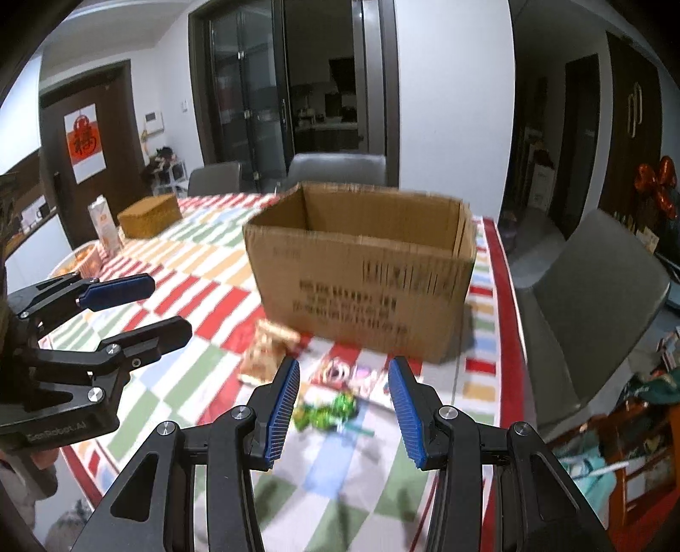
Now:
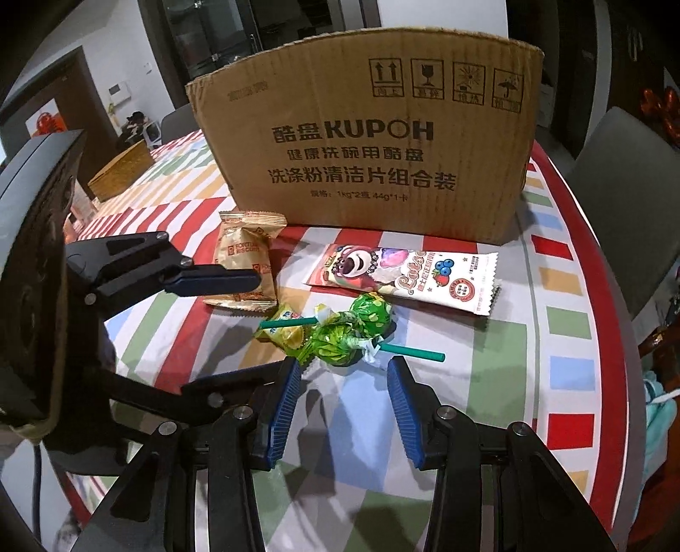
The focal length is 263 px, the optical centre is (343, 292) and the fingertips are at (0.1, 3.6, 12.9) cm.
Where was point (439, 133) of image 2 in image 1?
[399, 305]
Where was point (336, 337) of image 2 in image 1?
[323, 416]
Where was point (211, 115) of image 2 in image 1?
[258, 255]
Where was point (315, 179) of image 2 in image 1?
[321, 314]
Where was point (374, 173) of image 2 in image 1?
[359, 319]
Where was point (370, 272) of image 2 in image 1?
[347, 380]
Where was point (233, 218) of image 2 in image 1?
[265, 327]
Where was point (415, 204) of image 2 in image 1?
[382, 337]
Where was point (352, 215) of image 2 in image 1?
[343, 337]
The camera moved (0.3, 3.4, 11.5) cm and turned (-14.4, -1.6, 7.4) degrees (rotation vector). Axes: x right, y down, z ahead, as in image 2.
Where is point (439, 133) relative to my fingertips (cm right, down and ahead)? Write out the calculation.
Same point in image 1: (399, 305)
Lens distortion: too large to triangulate
Estimated depth ≈ 12.0 cm
Right of the camera ≈ 5.3 cm
Down from the camera ≈ -8.9 cm
Offset = (right, down, depth) - fingertips = (5.3, -8.9, 12.0) - (0.1, 3.6, 12.9) = (5.2, -12.5, -0.9) cm
Between the fingers? no
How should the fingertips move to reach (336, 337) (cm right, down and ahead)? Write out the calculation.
Same point in image 1: (323, 416)
Lens distortion: small
With the camera's turn undone = (323, 416) rotated by (14.4, 1.6, -7.4) degrees = (342, 343)
Disparity in x = 342 - 336 = 6 px, too small to triangulate
Estimated depth ≈ 13.3 cm
Right of the camera = (x - centre x) * depth / focal length = (336 - 343) * 13.3 / 263 = -0.4 cm
Down from the camera = (y - centre y) * depth / focal length = (337 - 292) * 13.3 / 263 = 2.3 cm
Offset = (right, down, depth) - fingertips = (-0.4, 2.3, 13.3) - (0.1, 3.6, 12.9) = (-0.5, -1.3, 0.4) cm
Between the fingers? maybe
